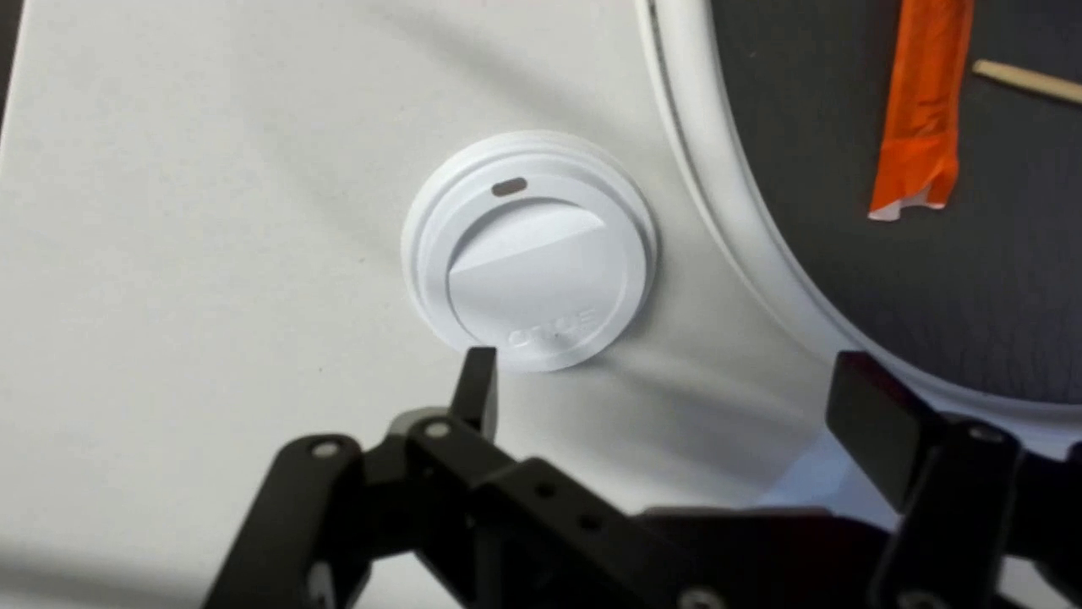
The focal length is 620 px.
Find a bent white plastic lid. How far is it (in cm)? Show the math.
Pixel: (527, 235)
Endpoints: (414, 200), (644, 296)
Span in the image = sqrt((644 - 414)^2 + (296 - 200)^2) = 249 px
Actual span: about 8.7 cm
Distance from the camera = focal length * actual span / span in the image = 620 * 8.7 / 249 = 21.7 cm
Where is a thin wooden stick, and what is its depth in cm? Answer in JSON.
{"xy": [1008, 74], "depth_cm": 18.5}
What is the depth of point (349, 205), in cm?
20.2
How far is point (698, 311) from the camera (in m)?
0.238
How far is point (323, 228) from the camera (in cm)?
20.5
